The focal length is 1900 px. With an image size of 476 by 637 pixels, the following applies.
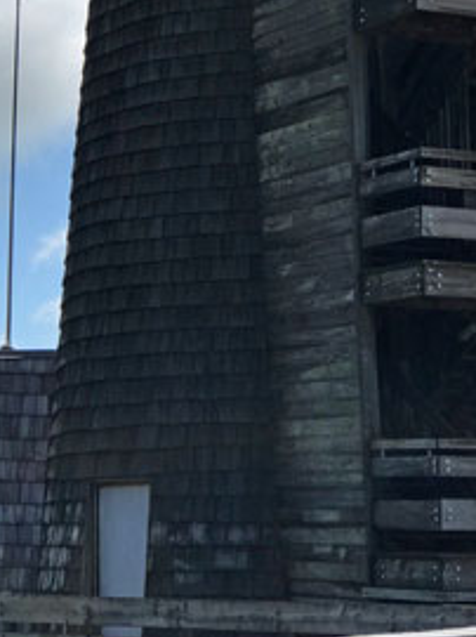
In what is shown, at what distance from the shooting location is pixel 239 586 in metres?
24.3

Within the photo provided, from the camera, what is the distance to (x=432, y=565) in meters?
22.5

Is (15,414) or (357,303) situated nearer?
(357,303)

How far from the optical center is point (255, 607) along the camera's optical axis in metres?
18.8

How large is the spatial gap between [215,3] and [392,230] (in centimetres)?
473

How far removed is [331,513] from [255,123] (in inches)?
209

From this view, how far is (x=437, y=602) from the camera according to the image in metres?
22.3

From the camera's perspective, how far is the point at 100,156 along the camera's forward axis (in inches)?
1054

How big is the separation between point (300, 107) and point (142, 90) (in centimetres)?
276

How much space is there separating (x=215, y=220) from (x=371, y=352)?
3052 millimetres

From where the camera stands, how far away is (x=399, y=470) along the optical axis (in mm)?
22971

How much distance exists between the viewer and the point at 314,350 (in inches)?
947

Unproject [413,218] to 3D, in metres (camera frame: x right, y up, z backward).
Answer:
(2.10, 1.19, -22.64)

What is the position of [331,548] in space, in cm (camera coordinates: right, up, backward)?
(115, -282, -2370)

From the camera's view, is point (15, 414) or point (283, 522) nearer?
point (283, 522)

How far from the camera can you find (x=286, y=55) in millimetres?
24989

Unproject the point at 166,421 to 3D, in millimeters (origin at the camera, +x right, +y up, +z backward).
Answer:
(-941, -1338, -25078)

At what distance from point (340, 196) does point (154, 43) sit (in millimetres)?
4117

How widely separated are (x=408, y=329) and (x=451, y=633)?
537 inches

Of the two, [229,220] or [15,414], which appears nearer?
[229,220]

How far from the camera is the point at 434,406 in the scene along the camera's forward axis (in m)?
25.8
